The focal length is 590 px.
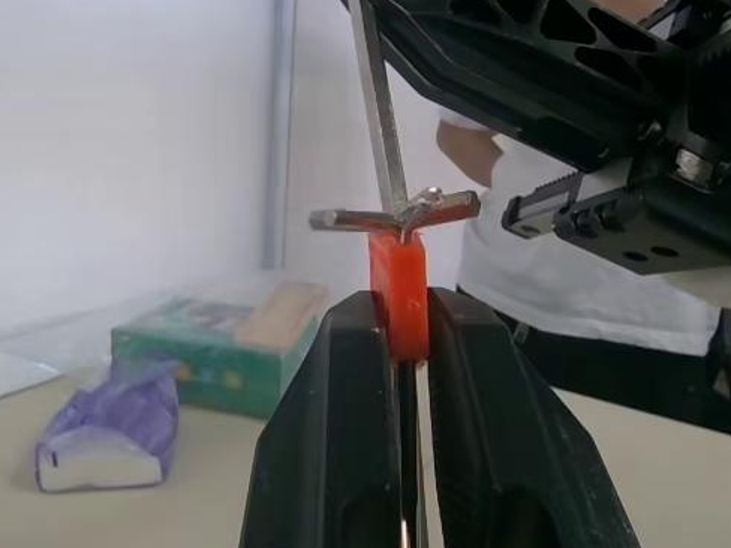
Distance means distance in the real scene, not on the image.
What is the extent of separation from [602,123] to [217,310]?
0.58m

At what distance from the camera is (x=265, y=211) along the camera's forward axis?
1.04m

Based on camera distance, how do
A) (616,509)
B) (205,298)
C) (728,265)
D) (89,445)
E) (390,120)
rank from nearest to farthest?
(616,509), (390,120), (728,265), (89,445), (205,298)

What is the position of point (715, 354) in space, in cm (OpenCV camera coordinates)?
(50.3, 11.6, 87.1)

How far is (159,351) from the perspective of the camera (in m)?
0.57

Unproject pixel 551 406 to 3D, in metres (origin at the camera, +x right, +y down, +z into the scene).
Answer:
(0.021, 0.015, 0.069)

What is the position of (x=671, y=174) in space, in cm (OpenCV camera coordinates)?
(6.0, -2.0, 11.8)

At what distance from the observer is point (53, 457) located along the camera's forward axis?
1.418 feet

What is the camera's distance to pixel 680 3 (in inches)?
4.94

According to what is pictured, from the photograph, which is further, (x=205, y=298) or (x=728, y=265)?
(x=205, y=298)

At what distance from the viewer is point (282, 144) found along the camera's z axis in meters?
1.07

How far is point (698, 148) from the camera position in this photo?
0.12 metres

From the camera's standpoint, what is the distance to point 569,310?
881 millimetres

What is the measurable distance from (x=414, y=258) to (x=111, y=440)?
41.8cm

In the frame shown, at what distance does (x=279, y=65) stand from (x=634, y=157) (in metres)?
0.97

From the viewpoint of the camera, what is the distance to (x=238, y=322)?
0.62 meters

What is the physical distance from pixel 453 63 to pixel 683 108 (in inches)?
1.86

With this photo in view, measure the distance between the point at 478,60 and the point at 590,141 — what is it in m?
0.03

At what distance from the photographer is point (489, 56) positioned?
0.370 ft

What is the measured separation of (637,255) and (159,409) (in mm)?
429

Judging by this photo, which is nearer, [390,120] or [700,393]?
[390,120]

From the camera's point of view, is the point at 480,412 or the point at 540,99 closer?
the point at 480,412

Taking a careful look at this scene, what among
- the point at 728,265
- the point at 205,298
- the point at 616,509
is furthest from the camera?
the point at 205,298
